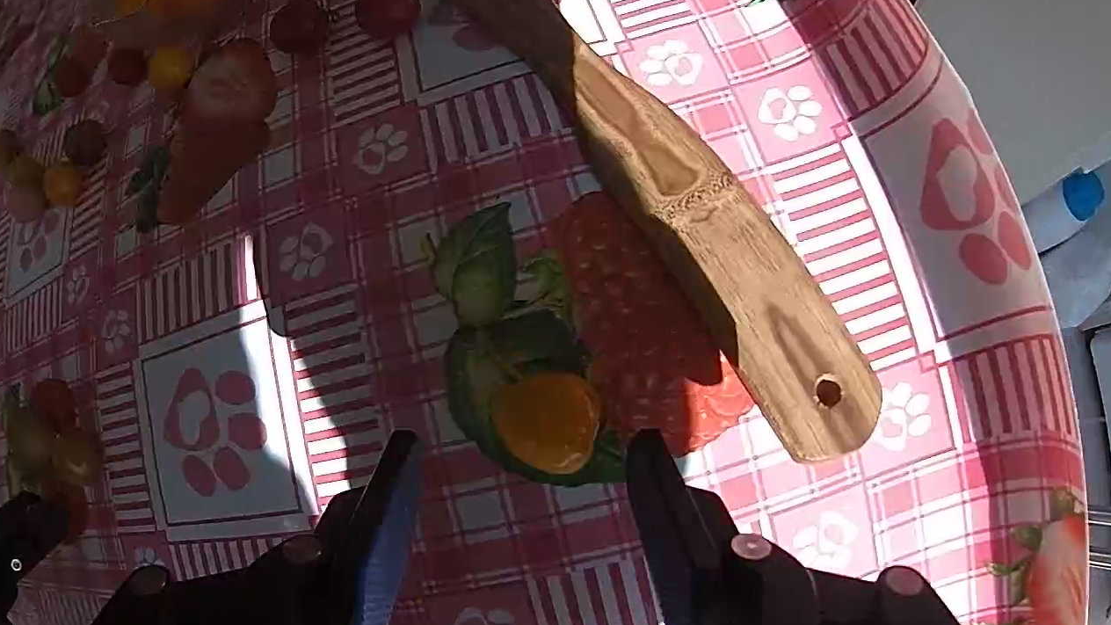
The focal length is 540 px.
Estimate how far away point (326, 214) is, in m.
0.16
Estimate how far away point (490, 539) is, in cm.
13.6
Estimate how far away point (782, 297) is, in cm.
12.8
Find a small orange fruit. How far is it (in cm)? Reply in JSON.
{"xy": [548, 413], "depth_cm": 13.3}
